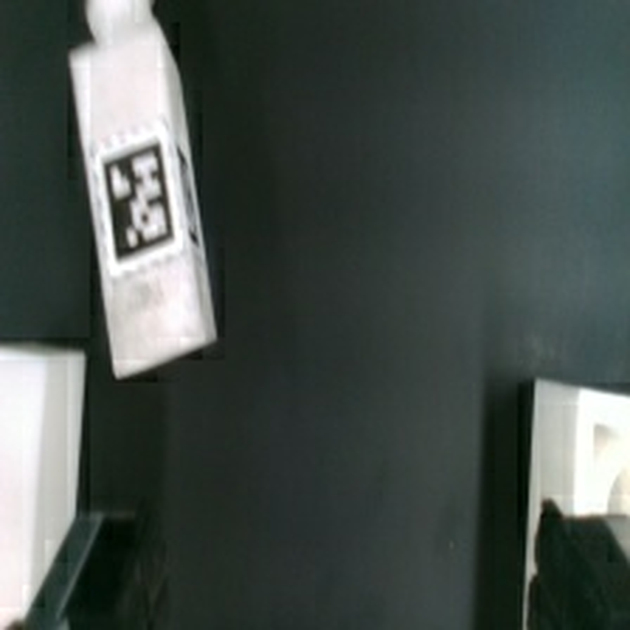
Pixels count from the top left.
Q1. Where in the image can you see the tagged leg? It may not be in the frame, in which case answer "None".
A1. (142, 198)

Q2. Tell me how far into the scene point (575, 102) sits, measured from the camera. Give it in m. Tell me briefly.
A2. The depth at point (575, 102) is 0.195 m.

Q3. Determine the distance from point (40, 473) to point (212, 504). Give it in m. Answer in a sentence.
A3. In the real scene, point (40, 473) and point (212, 504) are separated by 0.061 m, point to point.

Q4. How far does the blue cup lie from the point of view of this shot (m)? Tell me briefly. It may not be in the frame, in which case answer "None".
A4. None

